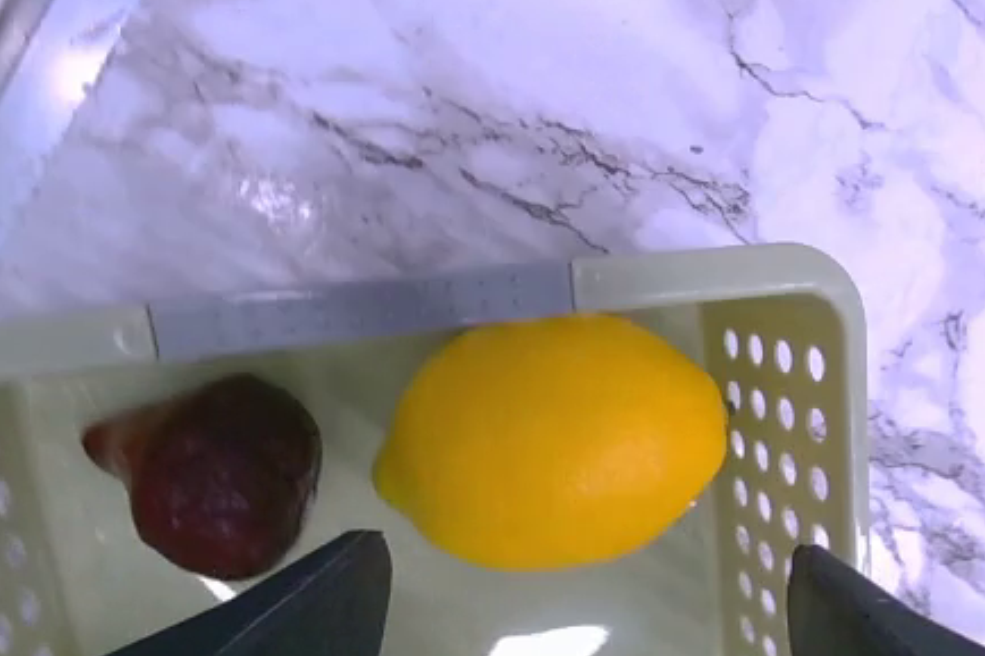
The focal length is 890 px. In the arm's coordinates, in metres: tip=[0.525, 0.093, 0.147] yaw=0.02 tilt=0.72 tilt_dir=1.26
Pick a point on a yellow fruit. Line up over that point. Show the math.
Yellow fruit: pixel (550, 443)
Where the gripper would land: (517, 484)
Gap right in the image ≈ 0.008 m
Gap up in the image ≈ 0.009 m
Image right, in the arm's axes = (cos(yaw), sin(yaw)) = (cos(0.02), sin(0.02)) = (1.000, 0.020)
Image up, in the arm's axes = (-sin(yaw), cos(yaw)) = (-0.020, 1.000)
Move = gap right × image right + gap up × image up = 0.008 × (1.000, 0.020) + 0.009 × (-0.020, 1.000) = (0.008, 0.009) m
Goal = tip + move = (0.525, 0.093) + (0.008, 0.009) = (0.533, 0.102) m
Length of the move = √(0.008² + 0.009²) = 0.012 m
Already lined up (within 0.02 m)? 0.012 < 0.02, so yes
